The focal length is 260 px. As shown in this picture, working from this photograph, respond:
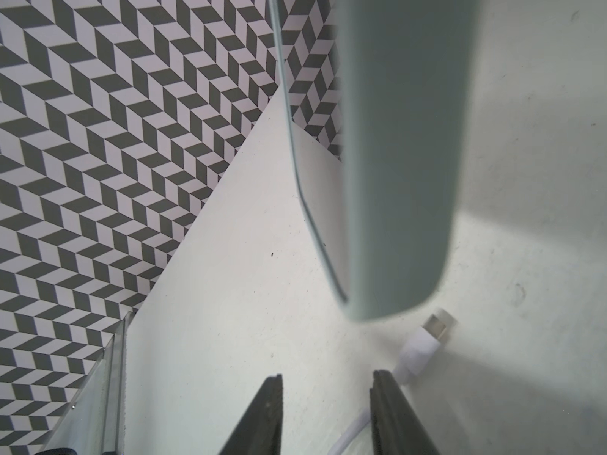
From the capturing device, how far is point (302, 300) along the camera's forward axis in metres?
0.178

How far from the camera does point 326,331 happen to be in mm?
154

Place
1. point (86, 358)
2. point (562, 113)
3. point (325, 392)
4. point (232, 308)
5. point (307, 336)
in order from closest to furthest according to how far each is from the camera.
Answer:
1. point (562, 113)
2. point (325, 392)
3. point (307, 336)
4. point (232, 308)
5. point (86, 358)

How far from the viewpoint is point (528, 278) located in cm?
9.6

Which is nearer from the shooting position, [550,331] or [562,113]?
[550,331]

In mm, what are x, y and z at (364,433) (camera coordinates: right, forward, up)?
(28, 115, -89)

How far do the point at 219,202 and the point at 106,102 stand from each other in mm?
180

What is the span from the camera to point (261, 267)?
0.226 meters

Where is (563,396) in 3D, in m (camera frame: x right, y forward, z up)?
(0.081, 0.079, -0.050)

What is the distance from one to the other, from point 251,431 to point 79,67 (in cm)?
40.8

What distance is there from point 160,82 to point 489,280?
0.409 meters

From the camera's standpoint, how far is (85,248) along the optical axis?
0.360 m

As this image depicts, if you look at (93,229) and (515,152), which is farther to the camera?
(93,229)

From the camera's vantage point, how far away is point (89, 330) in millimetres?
397

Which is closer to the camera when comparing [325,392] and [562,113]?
[562,113]

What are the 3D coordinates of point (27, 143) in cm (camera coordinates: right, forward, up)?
(-32.5, 29.6, 9.1)

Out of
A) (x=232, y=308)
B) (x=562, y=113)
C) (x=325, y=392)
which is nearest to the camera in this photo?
(x=562, y=113)

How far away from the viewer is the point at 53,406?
0.400 meters

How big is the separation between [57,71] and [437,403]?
447 millimetres

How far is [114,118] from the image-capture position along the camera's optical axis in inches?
12.94

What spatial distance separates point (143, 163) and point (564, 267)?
0.431m

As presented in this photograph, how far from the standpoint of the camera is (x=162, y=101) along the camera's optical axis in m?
0.349
